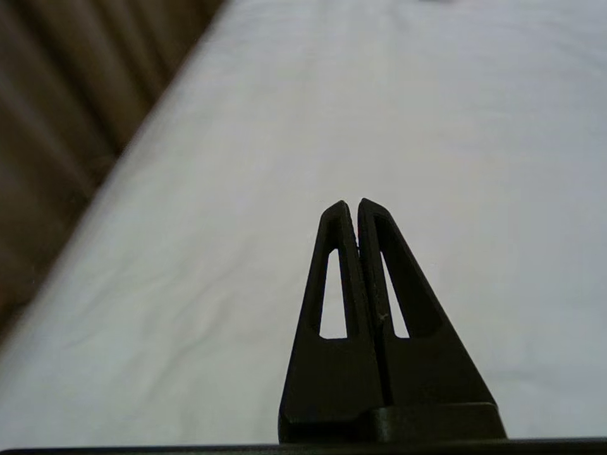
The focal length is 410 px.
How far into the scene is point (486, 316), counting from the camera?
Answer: Roughly 31.6 cm
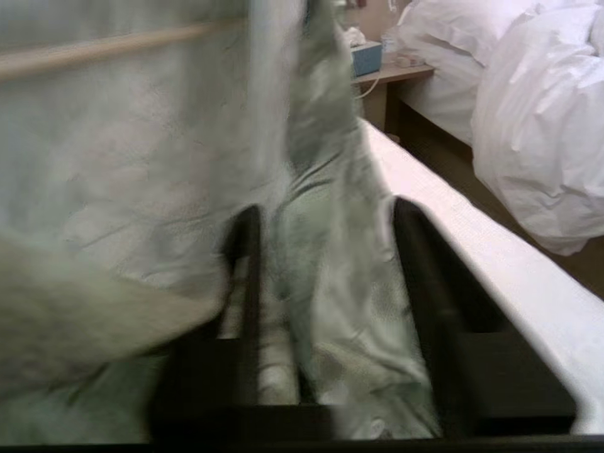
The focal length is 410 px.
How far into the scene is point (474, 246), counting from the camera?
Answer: Roughly 55.6 cm
